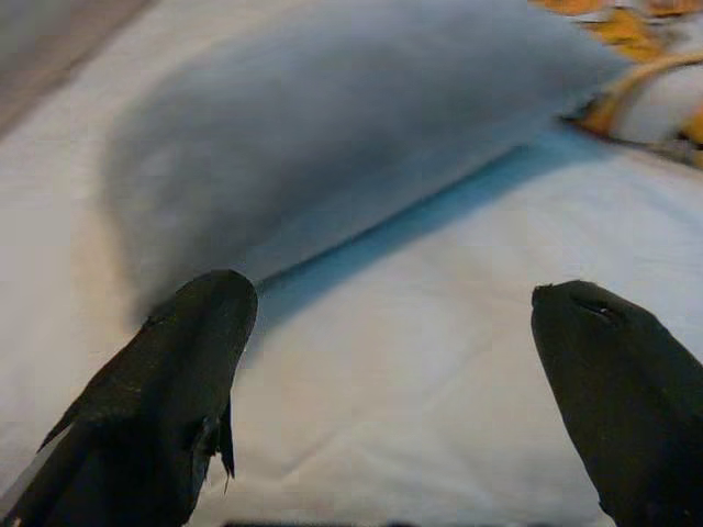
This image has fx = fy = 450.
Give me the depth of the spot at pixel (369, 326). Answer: Depth: 34.4 cm.
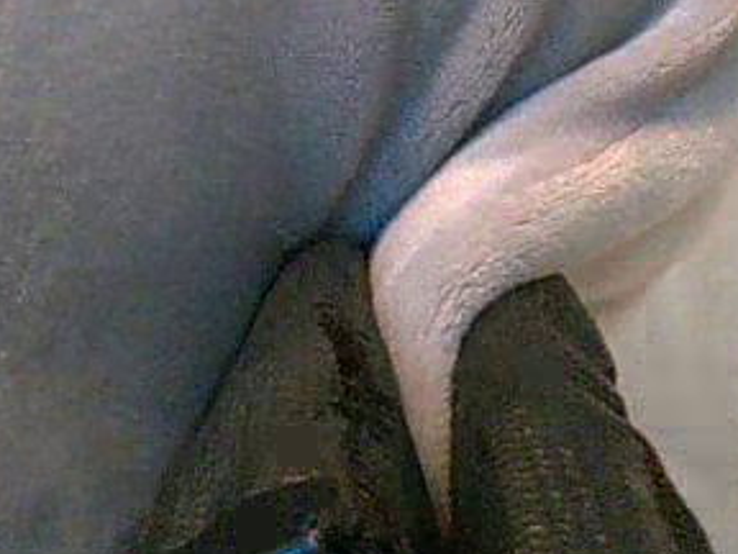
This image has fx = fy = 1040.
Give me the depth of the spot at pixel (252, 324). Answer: Depth: 8.9 cm.
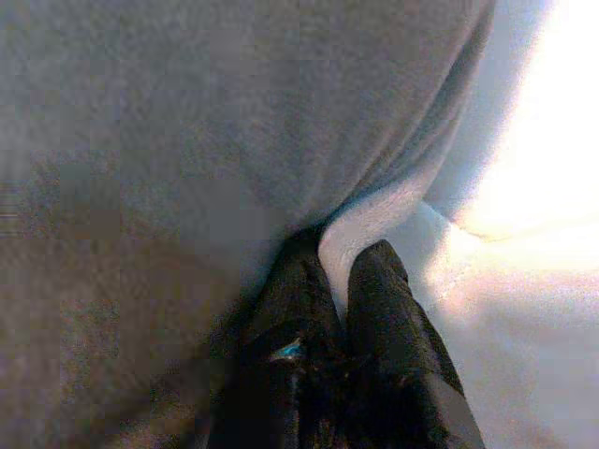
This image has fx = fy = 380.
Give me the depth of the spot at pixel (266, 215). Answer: Depth: 6.9 cm.
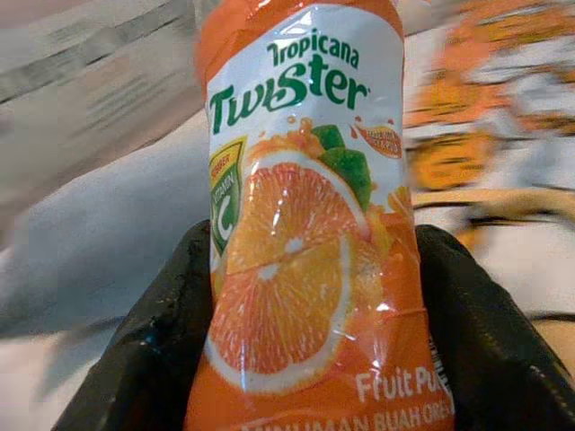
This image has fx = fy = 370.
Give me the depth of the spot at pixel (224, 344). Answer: Depth: 6.0 cm.
